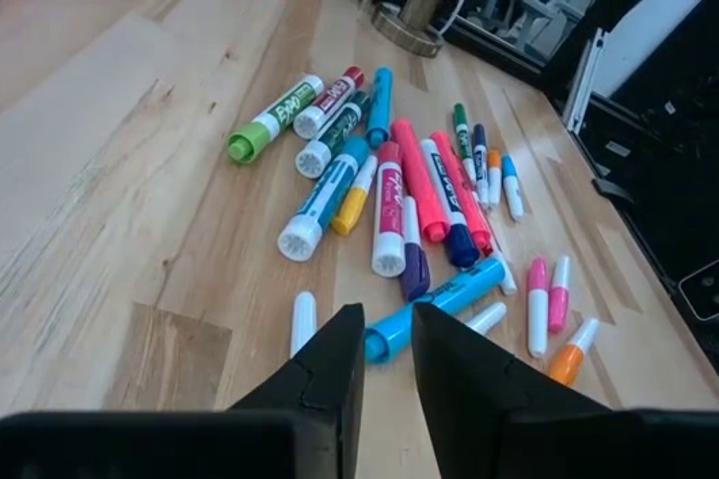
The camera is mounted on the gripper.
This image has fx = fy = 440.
### Which side of the photo, bottom or top, should a crop start from so that the light blue marker at x=299, y=239 disappears before the green marker at x=247, y=141?
Bottom

### Does moving the light-blue marker at x=461, y=291 rightward, as the camera sees it, eat into the gap between it and the light blue marker at x=299, y=239?
No

### If you number the objects in this photo along a horizontal line so that the light-blue marker at x=461, y=291 gets a larger number than the green marker at x=247, y=141, do you start counting from the left or right?
Left

### Which vertical edge of the frame is not the closest one to the green marker at x=247, y=141, left or right?
Right

### Treated as a south-up map, would the light-blue marker at x=461, y=291 lie to the south of the green marker at x=247, y=141?
No

